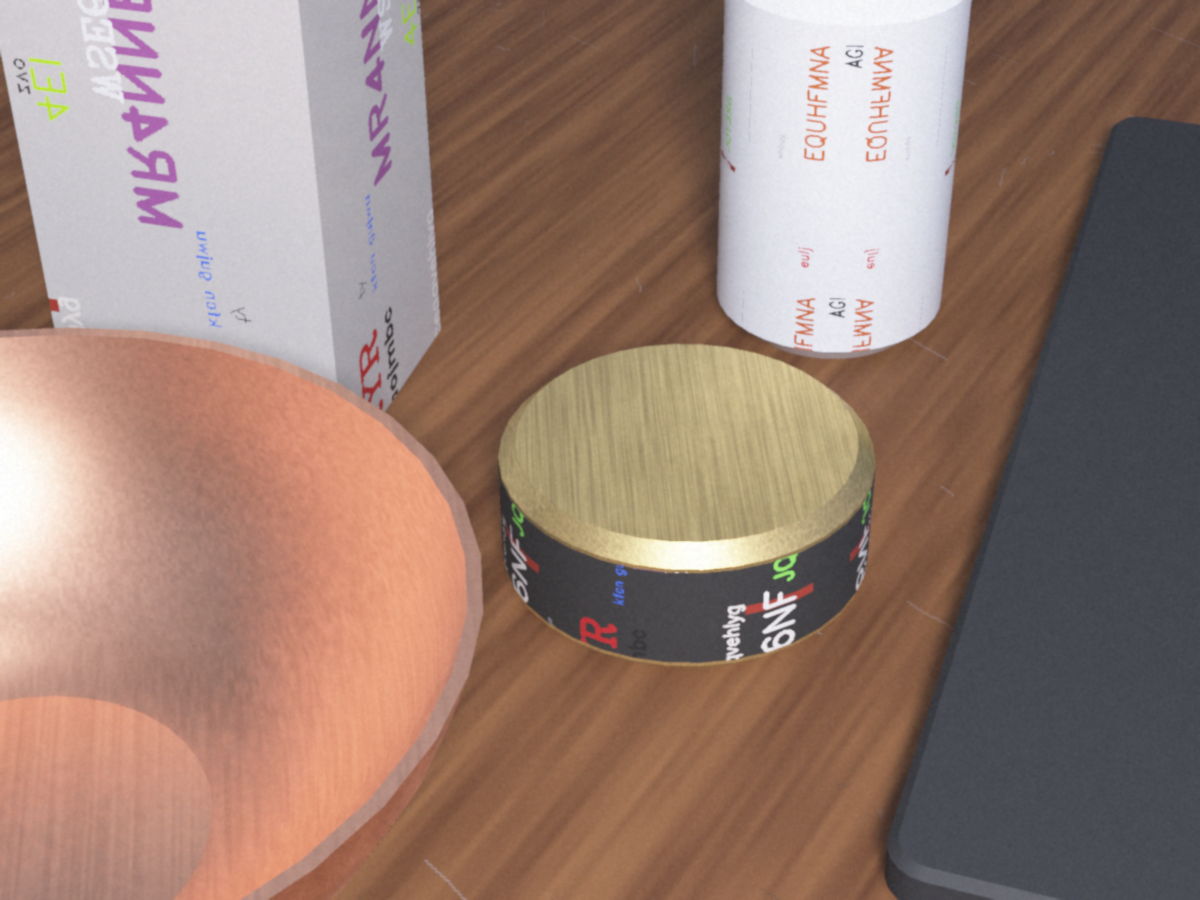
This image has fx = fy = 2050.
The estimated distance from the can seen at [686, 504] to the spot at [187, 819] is 123 mm.
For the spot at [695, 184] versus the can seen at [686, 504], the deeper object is the spot at [695, 184].
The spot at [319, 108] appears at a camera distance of 459 mm.
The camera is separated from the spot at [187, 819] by 410 mm.
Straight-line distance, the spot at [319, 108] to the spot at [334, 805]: 159 mm.
